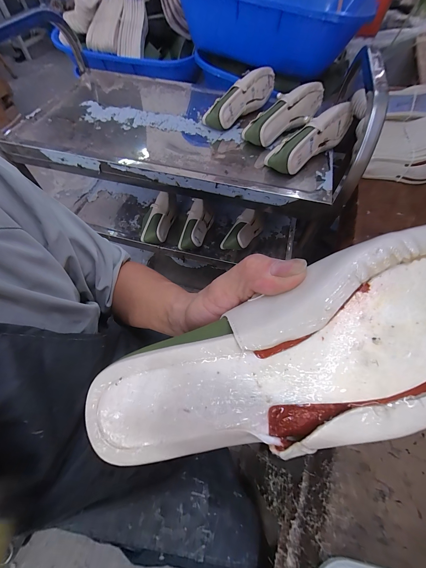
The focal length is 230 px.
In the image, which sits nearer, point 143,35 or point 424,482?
point 424,482

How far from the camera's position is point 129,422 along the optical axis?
4.58 inches

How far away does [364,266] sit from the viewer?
0.105 meters

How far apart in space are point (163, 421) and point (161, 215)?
723 mm

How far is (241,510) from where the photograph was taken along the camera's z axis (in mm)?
424

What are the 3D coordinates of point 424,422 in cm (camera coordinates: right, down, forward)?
(8.5, 5.5, 9.3)

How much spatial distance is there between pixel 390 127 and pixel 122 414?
820 mm

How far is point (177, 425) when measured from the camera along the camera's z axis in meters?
0.114

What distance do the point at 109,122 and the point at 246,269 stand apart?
73.7 centimetres

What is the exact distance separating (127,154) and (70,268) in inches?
17.16

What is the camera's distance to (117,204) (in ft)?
2.894

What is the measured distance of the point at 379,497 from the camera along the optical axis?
0.906 ft

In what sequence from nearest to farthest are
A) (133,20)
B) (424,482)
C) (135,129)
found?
1. (424,482)
2. (135,129)
3. (133,20)

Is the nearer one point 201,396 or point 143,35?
point 201,396

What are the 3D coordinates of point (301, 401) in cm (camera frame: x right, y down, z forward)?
(4.0, 5.3, 10.5)

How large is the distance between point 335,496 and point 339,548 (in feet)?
0.145

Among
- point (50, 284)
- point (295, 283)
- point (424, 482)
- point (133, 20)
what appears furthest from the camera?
point (133, 20)

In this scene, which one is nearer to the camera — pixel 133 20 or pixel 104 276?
pixel 104 276

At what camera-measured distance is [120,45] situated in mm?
858

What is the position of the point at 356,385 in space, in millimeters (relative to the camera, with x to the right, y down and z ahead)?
(61, 43, 98)

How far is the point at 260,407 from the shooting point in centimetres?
10.9

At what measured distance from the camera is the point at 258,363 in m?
0.112

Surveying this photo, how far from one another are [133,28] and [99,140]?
655 millimetres
